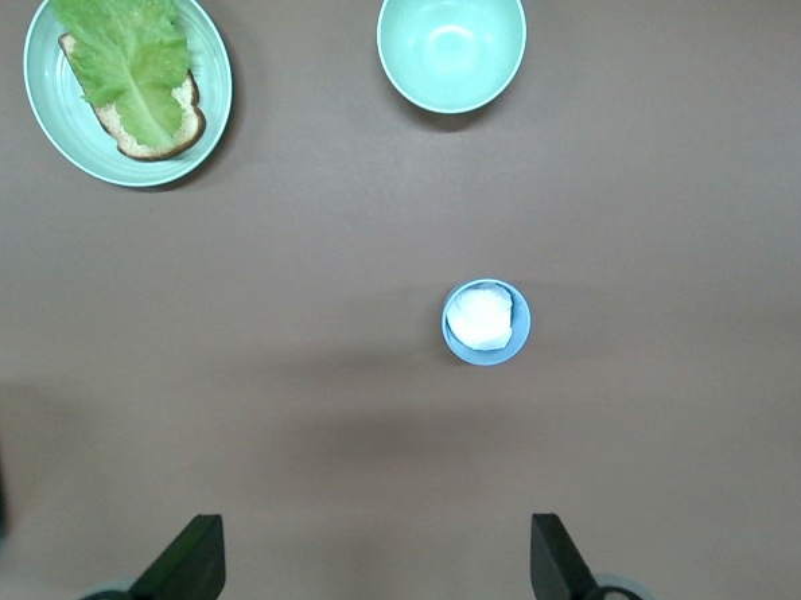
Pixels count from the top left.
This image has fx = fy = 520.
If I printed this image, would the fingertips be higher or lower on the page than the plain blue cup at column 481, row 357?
lower
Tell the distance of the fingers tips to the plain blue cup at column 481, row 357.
370 mm
